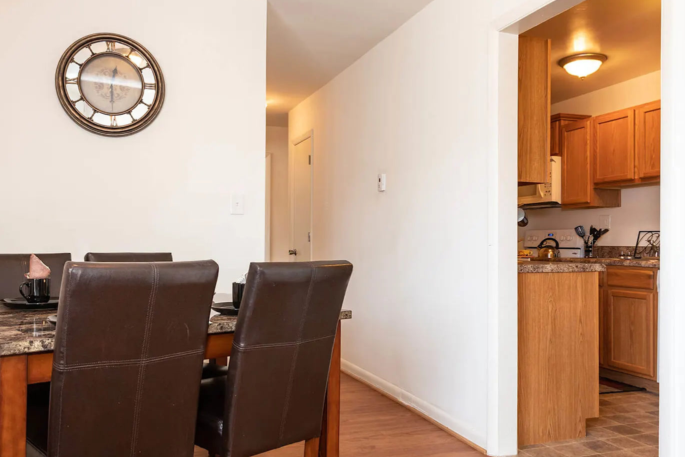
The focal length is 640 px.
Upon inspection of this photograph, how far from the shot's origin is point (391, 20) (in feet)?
13.7

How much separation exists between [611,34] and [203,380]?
3446 millimetres

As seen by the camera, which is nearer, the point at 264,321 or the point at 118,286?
the point at 118,286

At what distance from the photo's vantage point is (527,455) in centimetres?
301

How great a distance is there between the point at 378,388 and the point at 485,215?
194 cm

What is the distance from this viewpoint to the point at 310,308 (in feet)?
6.62

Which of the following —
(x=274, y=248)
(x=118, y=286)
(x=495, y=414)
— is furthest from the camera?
(x=274, y=248)

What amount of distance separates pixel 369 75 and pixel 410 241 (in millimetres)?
1444

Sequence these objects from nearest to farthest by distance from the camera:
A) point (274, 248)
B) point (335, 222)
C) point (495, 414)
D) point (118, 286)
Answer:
point (118, 286), point (495, 414), point (335, 222), point (274, 248)

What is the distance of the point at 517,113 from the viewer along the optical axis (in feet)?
10.8

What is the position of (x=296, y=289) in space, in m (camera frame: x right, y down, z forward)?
(-0.14, 0.19, 1.95)

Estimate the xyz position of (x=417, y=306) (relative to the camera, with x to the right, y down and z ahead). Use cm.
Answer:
(48, 49, 399)

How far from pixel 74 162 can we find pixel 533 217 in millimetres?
4586

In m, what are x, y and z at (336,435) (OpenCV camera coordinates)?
(-0.02, 0.75, 2.31)

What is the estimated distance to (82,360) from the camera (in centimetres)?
161

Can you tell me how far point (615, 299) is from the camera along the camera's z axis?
4.80 metres

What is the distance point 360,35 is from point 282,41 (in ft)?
1.94

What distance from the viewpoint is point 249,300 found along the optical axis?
1886 mm

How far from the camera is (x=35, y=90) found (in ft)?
11.6

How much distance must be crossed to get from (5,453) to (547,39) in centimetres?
350

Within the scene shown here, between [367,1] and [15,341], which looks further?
[367,1]

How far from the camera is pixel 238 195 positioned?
3862mm
